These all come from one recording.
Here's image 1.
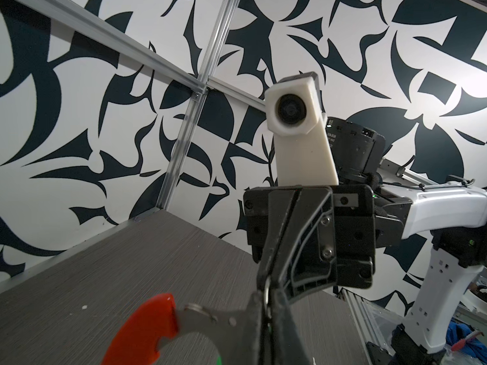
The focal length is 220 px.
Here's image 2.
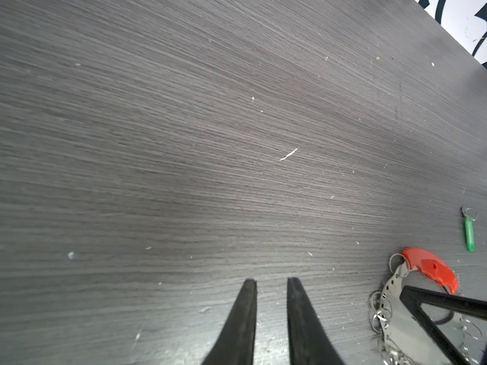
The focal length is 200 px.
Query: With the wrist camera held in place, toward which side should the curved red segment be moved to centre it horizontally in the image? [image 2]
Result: left
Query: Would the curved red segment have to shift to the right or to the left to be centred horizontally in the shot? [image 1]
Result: right
